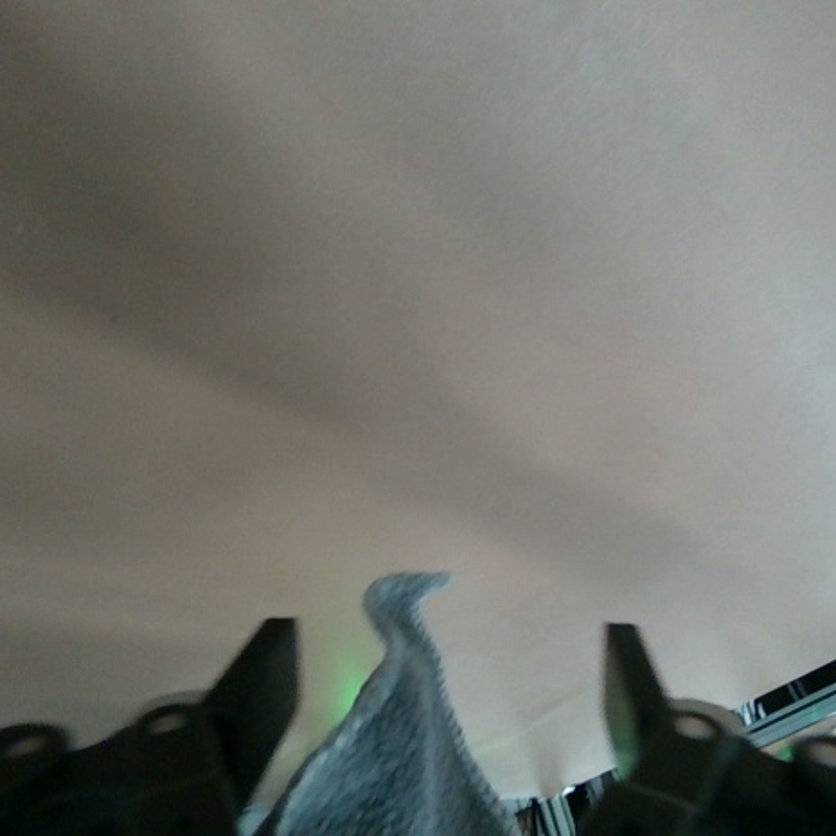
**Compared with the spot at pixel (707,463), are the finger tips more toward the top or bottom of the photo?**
bottom

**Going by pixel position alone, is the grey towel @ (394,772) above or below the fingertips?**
below

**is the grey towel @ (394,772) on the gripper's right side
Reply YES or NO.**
NO

